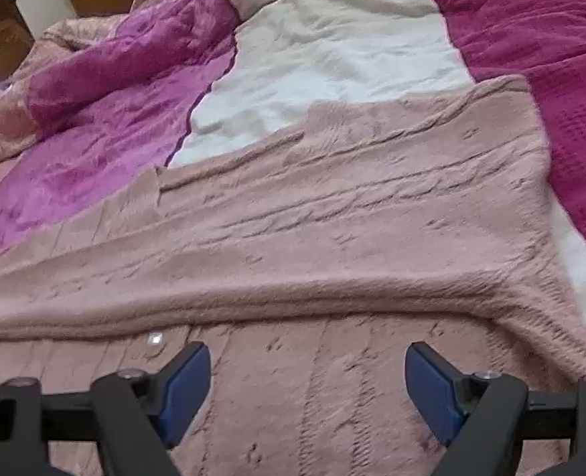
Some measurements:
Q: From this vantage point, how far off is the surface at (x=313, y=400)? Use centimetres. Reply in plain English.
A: From the viewpoint of this photo, the surface at (x=313, y=400) is 18.6 cm away.
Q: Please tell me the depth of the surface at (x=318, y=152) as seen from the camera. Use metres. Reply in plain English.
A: The range from the camera to the surface at (x=318, y=152) is 0.333 m.
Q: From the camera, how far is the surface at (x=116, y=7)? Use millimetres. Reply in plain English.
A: The distance between the lens and the surface at (x=116, y=7) is 2259 mm.
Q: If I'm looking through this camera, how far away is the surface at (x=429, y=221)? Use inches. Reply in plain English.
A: The surface at (x=429, y=221) has a depth from the camera of 9.5 in.
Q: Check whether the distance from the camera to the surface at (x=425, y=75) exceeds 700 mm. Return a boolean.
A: false
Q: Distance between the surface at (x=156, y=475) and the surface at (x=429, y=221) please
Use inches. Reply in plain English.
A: The vector from the surface at (x=156, y=475) to the surface at (x=429, y=221) has a length of 8.0 in.
